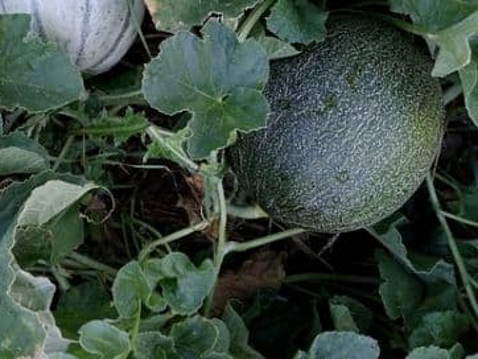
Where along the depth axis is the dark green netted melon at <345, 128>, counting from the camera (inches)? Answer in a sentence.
Looking through the camera, the dark green netted melon at <345, 128> is about 46.5 inches away.

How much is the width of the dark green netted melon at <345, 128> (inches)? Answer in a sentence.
The real width of the dark green netted melon at <345, 128> is roughly 6.8 inches.

